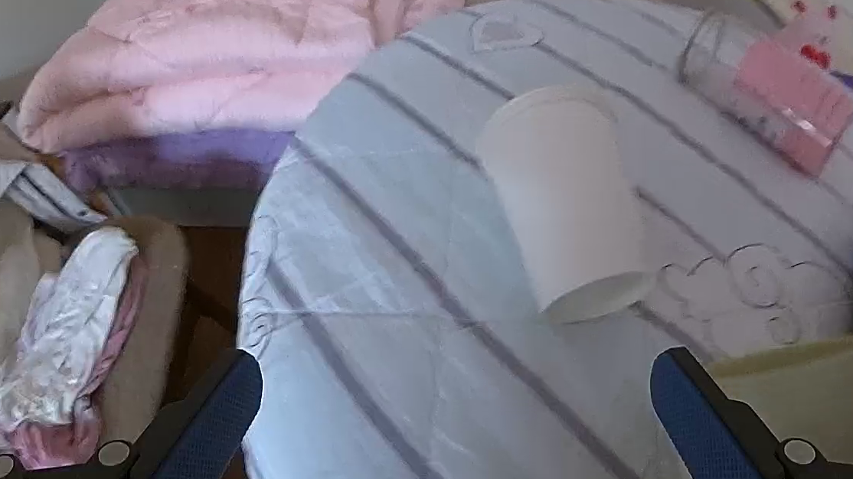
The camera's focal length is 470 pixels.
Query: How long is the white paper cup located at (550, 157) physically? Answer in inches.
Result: around 4.2 in
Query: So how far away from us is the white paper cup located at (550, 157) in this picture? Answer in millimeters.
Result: The white paper cup located at (550, 157) sits about 200 mm away.
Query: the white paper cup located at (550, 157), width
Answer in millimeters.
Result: Probably around 55 mm.
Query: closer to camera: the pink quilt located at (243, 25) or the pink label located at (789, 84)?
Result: The pink label is nearer the lens.
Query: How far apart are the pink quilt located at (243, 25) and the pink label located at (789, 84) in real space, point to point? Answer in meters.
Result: Close to 0.782 m.
